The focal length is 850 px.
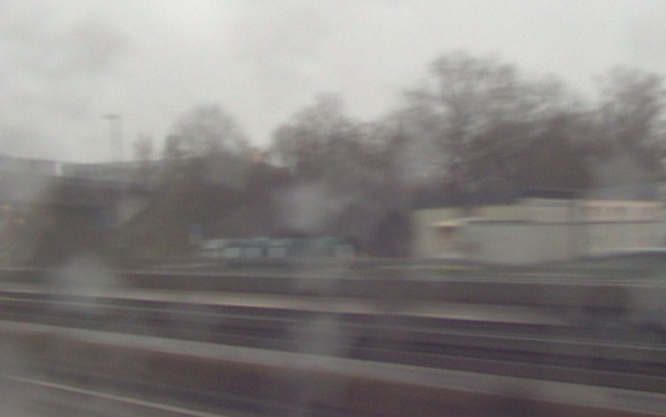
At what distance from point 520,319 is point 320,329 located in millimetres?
1994

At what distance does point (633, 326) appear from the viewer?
6.70 meters

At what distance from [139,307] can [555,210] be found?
37.2 metres

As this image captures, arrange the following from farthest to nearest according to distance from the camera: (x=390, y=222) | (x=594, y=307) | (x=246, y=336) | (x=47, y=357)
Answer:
(x=390, y=222) > (x=47, y=357) > (x=246, y=336) > (x=594, y=307)

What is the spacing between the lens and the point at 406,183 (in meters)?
52.8

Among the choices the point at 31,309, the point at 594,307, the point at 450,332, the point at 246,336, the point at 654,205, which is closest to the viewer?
the point at 594,307

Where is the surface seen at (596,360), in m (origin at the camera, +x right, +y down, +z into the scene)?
(1.93, 1.08, 6.13)

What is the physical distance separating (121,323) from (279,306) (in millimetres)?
2067

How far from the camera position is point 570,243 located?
21.3 feet

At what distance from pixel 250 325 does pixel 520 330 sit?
282 cm

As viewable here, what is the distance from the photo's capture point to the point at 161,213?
214 feet

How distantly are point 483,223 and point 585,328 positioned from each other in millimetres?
28993

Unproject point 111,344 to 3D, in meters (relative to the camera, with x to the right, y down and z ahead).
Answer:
(-3.23, 1.95, 12.65)

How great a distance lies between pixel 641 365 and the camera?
5875 mm

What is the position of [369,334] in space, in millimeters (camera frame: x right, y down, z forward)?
(336, 1091, 7585)

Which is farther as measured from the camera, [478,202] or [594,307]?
[478,202]

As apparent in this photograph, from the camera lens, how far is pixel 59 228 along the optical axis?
72.4 meters

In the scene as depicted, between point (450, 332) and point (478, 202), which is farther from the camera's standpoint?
point (478, 202)

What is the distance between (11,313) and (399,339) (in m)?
7.04

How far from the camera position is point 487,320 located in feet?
24.9

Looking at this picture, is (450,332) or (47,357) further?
(47,357)

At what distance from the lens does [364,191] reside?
4628cm

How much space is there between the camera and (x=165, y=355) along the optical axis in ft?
36.4
